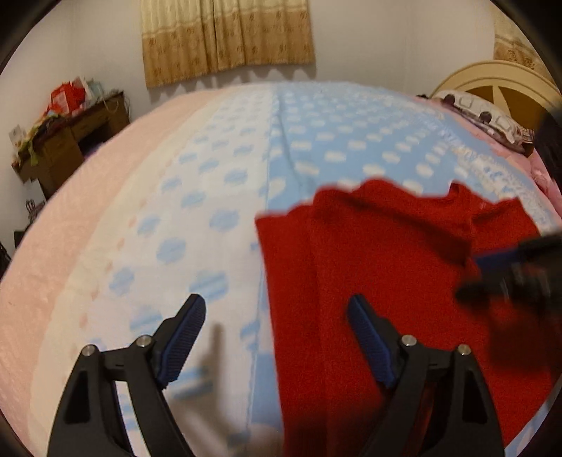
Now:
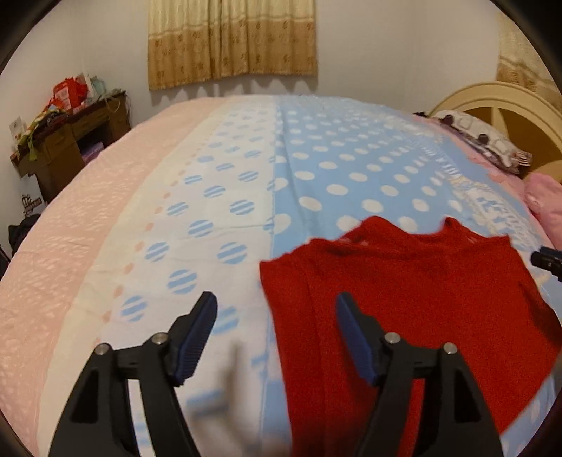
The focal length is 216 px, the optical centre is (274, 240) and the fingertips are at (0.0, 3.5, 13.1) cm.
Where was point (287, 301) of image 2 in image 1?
[280, 259]
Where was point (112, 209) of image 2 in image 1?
[107, 194]
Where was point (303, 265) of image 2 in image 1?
[301, 222]
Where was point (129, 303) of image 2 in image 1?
[119, 278]
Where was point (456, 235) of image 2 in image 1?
[464, 197]
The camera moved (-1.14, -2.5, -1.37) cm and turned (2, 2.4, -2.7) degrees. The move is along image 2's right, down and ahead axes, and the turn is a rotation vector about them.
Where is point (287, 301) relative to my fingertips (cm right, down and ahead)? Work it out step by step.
In image 1: (280, 259)
Lens distortion: small
With the camera's turn undone = (280, 259) rotated by (-2, -2.4, 2.7) degrees = (270, 267)
Shift in y = 267 - 301 = -34 px
Pixels from centre = 267 - 240 = 27 px
Depth = (focal length * move down - pixels from centre * move ahead) / shift = (216 * (-2.5) - 27 * (-1.37)) / (-34) = (-540 - (-36.99)) / (-34) = -503.01 / (-34) = 14.8 cm
Right of the camera = (x - centre x) * depth / focal length = (287 - 274) * 14.8 / 216 = 0.9 cm
Down from the camera = (y - centre y) * depth / focal length = (301 - 240) * 14.8 / 216 = 4.2 cm
From the fingertips = (right, down, depth) - fingertips = (0.9, 4.2, 14.8) - (0.0, 3.5, 13.1) = (0.9, 0.7, 1.7) cm
If I closed now, would that point be between the fingertips? maybe
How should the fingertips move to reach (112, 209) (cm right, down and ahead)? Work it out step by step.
In image 1: (107, 194)
Lens distortion: too large to triangulate
Estimated depth ≈ 23.4 cm
Right of the camera ≈ -22.6 cm
Down from the camera ≈ -4.3 cm
From the fingertips = (right, down, depth) - fingertips = (-22.6, -4.3, 23.4) - (0.0, 3.5, 13.1) = (-22.6, -7.8, 10.3) cm
If I closed now, would that point be between the fingertips? no
